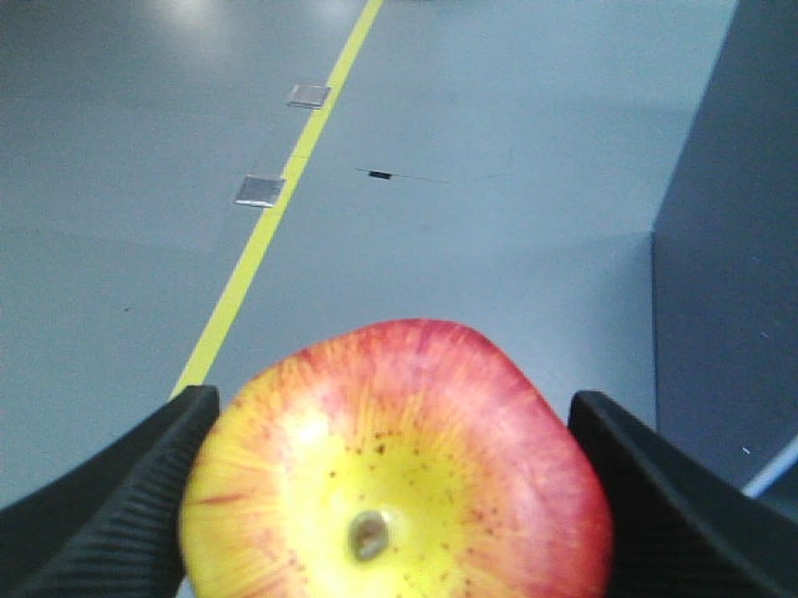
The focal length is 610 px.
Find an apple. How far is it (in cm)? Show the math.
Location: (392, 464)
Opposite edges: (196, 458), (586, 458)
Apparent size = 586 − 196 = 390 px
Physical size ≈ 7.0 cm
Depth = focal length × physical size ÷ apparent size = 610 × 7.0 ÷ 390 = 10.9 cm
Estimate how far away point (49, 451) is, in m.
1.276
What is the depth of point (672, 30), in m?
2.095
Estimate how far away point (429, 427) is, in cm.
11.0
